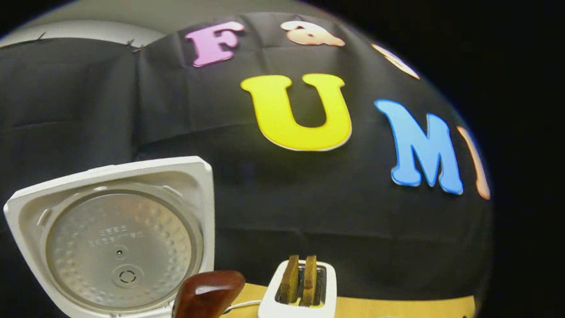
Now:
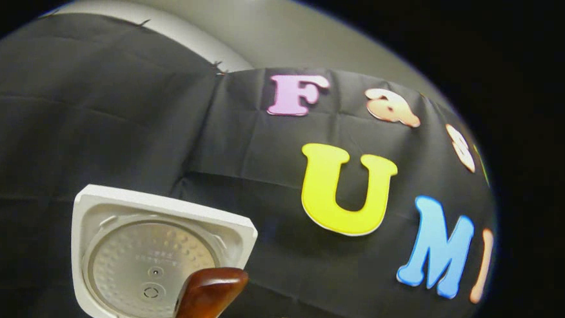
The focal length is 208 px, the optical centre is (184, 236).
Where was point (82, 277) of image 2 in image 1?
[53, 286]
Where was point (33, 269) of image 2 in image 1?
[37, 296]
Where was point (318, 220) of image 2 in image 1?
[286, 145]
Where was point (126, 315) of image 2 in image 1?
[117, 309]
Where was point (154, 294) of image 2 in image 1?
[132, 277]
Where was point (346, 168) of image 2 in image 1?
[291, 90]
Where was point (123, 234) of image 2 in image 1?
[64, 225]
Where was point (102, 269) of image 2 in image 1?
[66, 270]
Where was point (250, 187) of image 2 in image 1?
[204, 137]
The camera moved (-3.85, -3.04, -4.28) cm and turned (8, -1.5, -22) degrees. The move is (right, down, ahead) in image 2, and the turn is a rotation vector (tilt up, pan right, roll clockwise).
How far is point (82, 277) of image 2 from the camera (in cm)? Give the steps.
Same point in image 1: (53, 286)
Lens distortion: too large to triangulate
Depth by eye ~ 25.3 cm
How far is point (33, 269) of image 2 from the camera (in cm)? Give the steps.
Same point in image 1: (37, 296)
Lens distortion: too large to triangulate
Depth by eye ~ 73.2 cm
